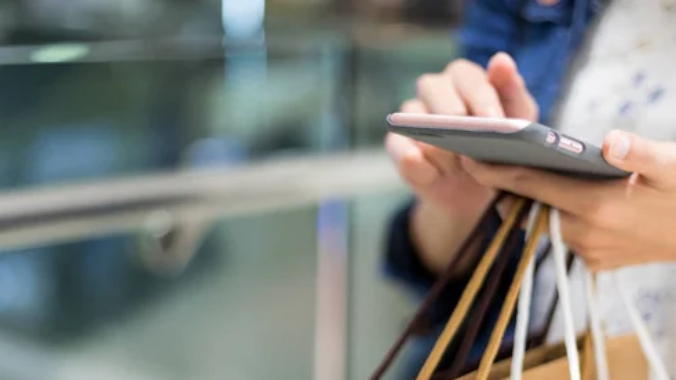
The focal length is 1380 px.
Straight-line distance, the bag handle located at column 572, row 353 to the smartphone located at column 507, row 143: 13cm.
